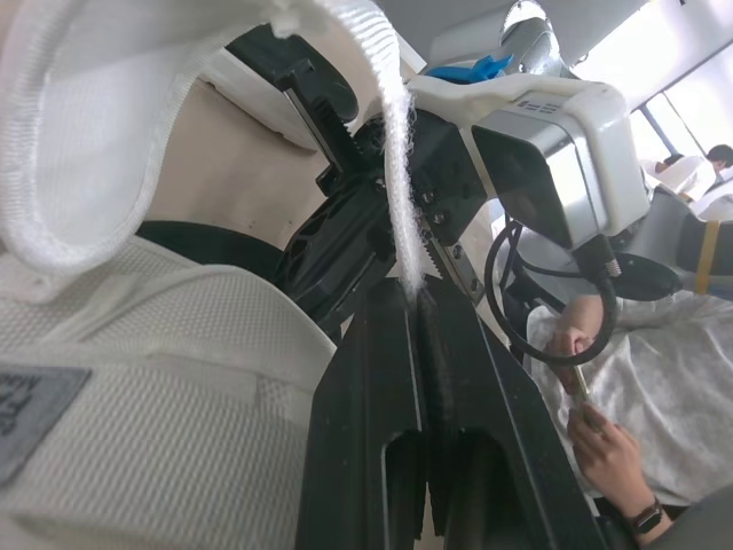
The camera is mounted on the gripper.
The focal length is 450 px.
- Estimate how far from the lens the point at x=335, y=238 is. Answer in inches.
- about 6.0in
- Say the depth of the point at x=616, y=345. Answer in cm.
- about 88.7cm
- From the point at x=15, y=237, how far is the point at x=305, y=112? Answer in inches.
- about 4.4in
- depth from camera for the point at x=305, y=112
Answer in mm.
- about 165mm
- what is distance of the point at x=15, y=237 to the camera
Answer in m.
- about 0.074m
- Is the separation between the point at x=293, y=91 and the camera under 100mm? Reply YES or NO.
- NO
